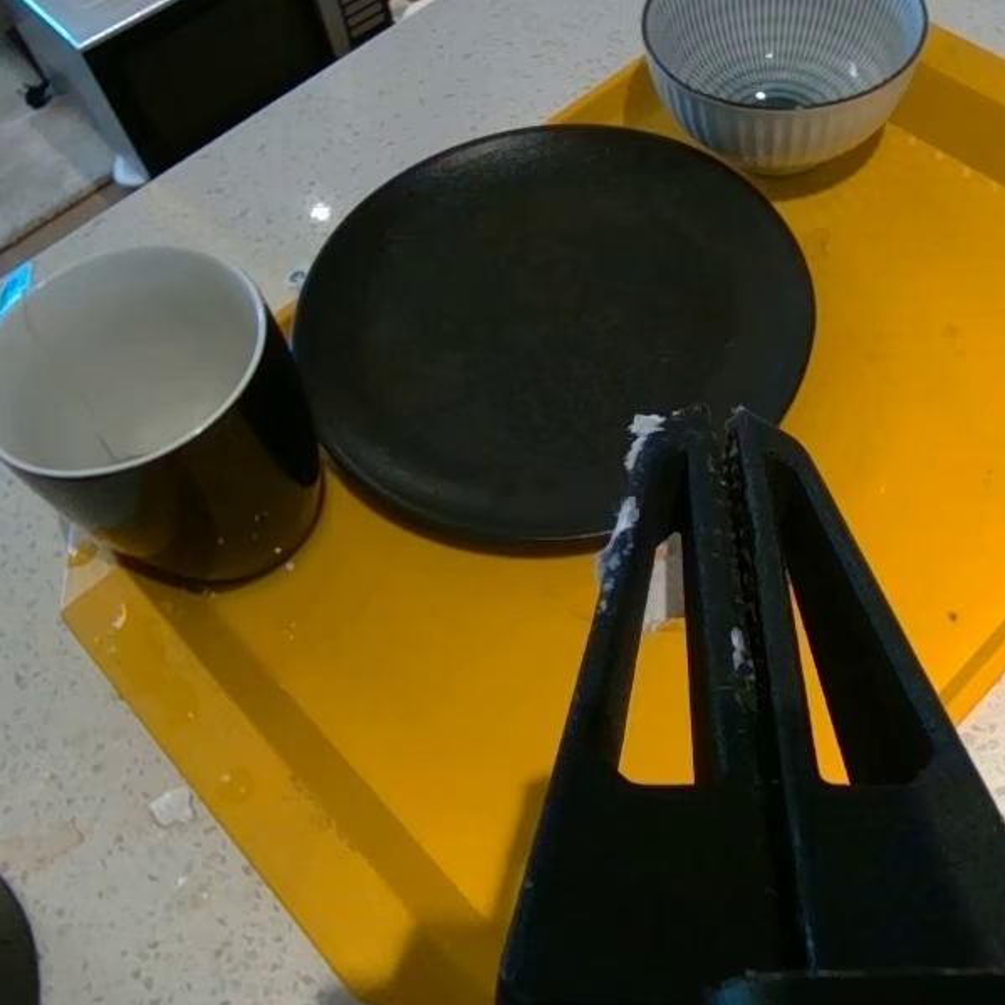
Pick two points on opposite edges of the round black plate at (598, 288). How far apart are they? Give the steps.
Real size: about 20.7 cm
Edge pixels: (339, 465), (751, 185)
Size in pixels = sqrt((751 - 339)^2 + (465 - 185)^2) = 498 px
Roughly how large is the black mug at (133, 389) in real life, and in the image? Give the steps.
Real size: about 11.4 cm
Edge pixels: (68, 269), (236, 577)
Size in pixels = sqrt((236 - 68)^2 + (577 - 269)^2) = 351 px
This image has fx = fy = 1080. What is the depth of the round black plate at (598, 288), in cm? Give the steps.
Depth = focal length * real size / size in pixels = 1080 * 20.7 / 498 = 44.9 cm
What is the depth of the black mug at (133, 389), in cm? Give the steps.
Depth = focal length * real size / size in pixels = 1080 * 11.4 / 351 = 35.1 cm
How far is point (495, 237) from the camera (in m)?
0.454
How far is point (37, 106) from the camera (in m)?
2.023
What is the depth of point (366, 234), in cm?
44.7
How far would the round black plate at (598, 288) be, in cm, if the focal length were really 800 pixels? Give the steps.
Depth = focal length * real size / size in pixels = 800 * 20.7 / 498 = 33.3 cm
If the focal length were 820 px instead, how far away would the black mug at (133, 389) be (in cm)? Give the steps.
Depth = focal length * real size / size in pixels = 820 * 11.4 / 351 = 26.6 cm
